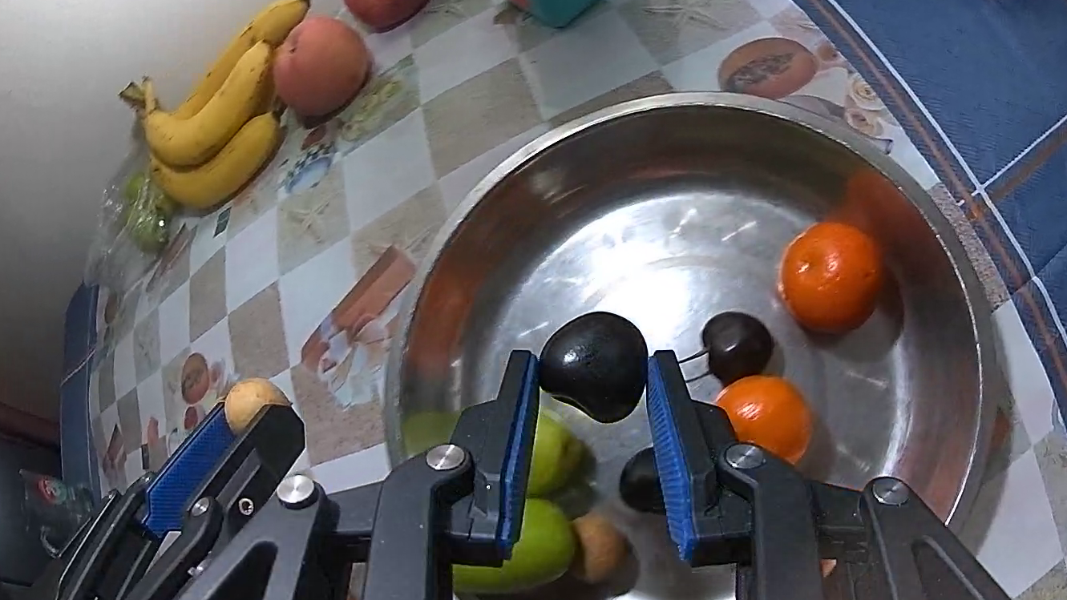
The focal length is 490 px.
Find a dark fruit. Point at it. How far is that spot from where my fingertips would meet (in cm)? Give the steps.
Where the fingertips would meet: at (590, 375), depth ≈ 12.9 cm
Dark fruit: at (593, 365), depth ≈ 11.7 cm
Forward = object depth − fingertip depth = 11.7 − 12.9 = -1.2 cm
Right of the fingertips ≈ 0.1 cm
Down from the fingertips ≈ -0.6 cm
Distance = √(forward² + right² + down²) = √((-1.2)² + 0.1² + (-0.6)²) = 1.3 cm
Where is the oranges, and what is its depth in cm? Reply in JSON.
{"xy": [830, 277], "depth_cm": 15.0}
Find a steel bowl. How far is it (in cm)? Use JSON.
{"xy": [942, 249], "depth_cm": 14.1}
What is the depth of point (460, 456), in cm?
7.8
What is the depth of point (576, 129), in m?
0.20
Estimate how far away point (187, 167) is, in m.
0.32
